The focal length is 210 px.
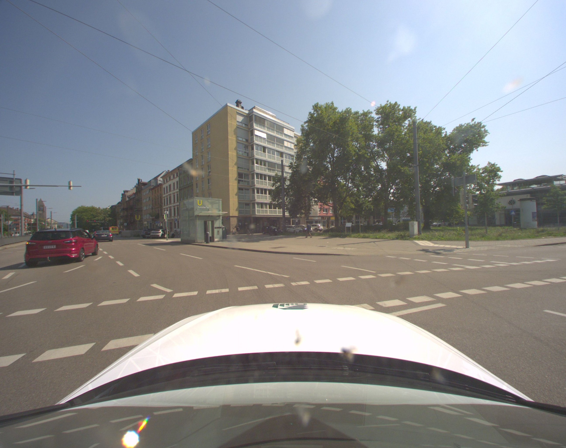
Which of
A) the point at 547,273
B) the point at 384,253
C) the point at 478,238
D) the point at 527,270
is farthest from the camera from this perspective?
the point at 478,238

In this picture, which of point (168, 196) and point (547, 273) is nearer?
point (547, 273)

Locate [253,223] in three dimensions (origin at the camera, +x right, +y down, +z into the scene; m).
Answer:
(-6.38, 0.16, 40.25)

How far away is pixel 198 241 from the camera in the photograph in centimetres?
1979

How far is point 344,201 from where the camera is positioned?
3616cm

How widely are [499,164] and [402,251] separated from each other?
34907 mm

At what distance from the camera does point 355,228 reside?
33.3m

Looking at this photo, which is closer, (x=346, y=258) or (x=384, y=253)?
(x=346, y=258)

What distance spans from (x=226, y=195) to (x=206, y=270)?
105 ft

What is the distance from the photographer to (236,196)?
37591 mm

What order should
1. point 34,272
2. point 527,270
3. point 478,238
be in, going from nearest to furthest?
point 527,270
point 34,272
point 478,238

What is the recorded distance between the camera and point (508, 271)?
6.25 metres

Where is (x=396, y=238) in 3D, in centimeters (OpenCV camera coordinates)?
(904, 132, 1757)

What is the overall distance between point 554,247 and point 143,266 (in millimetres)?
20464

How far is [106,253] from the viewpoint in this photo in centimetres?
1239

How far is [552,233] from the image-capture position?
18543mm

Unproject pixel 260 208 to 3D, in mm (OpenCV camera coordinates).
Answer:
(-5045, -2628, 39775)

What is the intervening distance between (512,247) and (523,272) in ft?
28.9

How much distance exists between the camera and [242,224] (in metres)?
38.6

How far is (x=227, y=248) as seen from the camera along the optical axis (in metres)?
14.4

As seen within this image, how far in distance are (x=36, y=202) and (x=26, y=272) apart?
198 feet

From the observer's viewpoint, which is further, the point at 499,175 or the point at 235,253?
the point at 499,175

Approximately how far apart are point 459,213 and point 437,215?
382 cm
